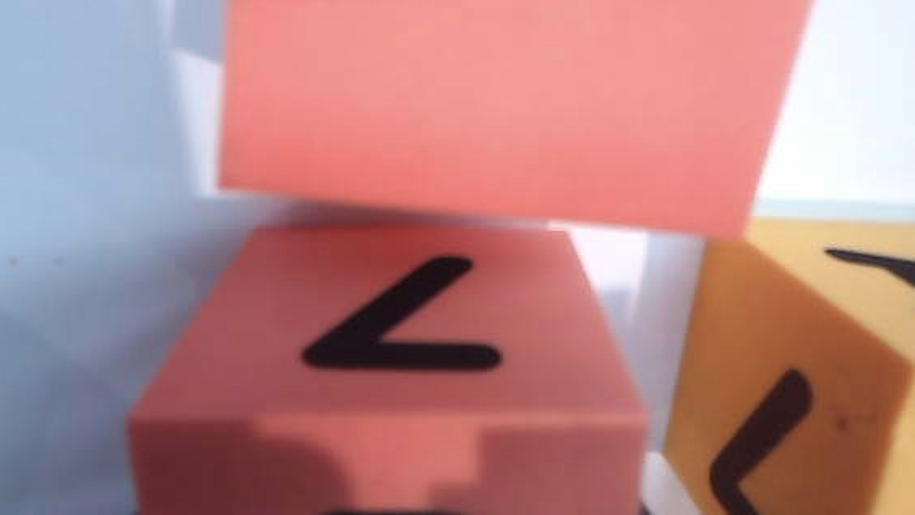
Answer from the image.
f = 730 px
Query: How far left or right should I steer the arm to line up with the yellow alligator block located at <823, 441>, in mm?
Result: Right by 56 mm.
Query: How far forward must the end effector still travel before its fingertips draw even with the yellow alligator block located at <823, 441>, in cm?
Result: 0.6 cm.
